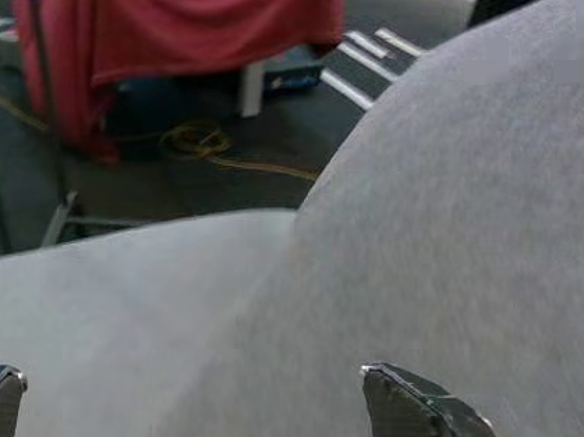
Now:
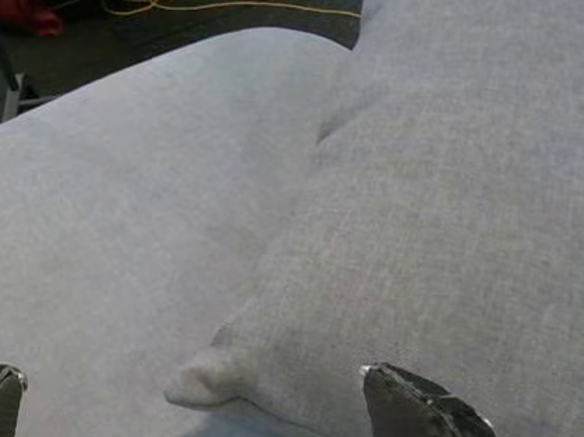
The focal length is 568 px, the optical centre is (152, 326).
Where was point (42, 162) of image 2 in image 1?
[77, 292]
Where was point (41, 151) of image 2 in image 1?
[77, 281]
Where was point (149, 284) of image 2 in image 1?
[149, 429]
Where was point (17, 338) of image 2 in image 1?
out of view
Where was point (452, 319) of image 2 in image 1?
out of view
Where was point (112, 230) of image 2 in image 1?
[125, 370]
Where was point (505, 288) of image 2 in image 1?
out of view
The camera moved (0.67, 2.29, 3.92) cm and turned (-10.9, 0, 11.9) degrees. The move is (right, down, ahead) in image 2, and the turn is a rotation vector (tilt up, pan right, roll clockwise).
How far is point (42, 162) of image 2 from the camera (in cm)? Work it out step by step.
In image 1: (77, 292)
Lens distortion: small
Without the rotation = (77, 292) rotated by (10.9, 0, -11.9) degrees = (58, 199)
Parallax in y = 199 - 162 = 37 px
Pixels from centre = 199 - 326 = -127 px
Depth = (focal length * move down - pixels from centre * move ahead) / parallax = (568 * 2.29 - (-127) * 3.92) / 37 = (1300.72 - (-497.84)) / 37 = 1798.56 / 37 = 48.6 cm
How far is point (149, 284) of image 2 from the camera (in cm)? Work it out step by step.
In image 1: (149, 429)
Lens distortion: small
Without the rotation = (149, 429) rotated by (10.9, 0, -11.9) degrees = (159, 319)
Parallax in y = 319 - 284 = 35 px
Pixels from centre = 319 - 326 = -7 px
Depth = (focal length * move down - pixels from centre * move ahead) / parallax = (568 * 2.29 - (-7) * 3.92) / 35 = (1300.72 - (-27.44)) / 35 = 1328.16 / 35 = 37.9 cm
